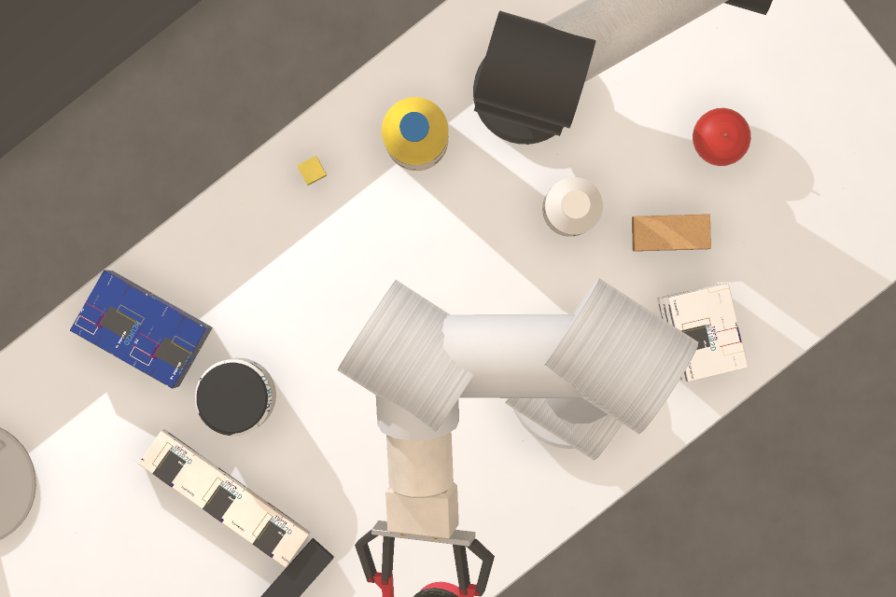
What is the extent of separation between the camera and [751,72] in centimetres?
295.2

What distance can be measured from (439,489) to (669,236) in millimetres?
480

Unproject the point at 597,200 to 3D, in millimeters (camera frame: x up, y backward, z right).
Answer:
(104, -2852, 159)

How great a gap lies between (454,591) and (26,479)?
52.8 centimetres

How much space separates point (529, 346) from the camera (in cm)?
250.2

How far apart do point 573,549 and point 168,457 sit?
1.083 meters

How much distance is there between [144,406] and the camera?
9.684 ft

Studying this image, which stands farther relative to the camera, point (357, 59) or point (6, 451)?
point (357, 59)

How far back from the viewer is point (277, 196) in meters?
2.952

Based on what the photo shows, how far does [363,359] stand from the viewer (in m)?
2.522

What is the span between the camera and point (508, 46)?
8.160 ft

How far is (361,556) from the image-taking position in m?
2.664

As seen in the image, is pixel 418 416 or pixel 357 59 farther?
pixel 357 59

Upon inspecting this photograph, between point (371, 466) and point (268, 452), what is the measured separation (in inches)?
4.47

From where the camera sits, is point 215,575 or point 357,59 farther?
point 357,59

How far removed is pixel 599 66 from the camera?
2534 millimetres

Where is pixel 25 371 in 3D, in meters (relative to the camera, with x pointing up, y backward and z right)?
(-0.080, -2.952, -0.462)
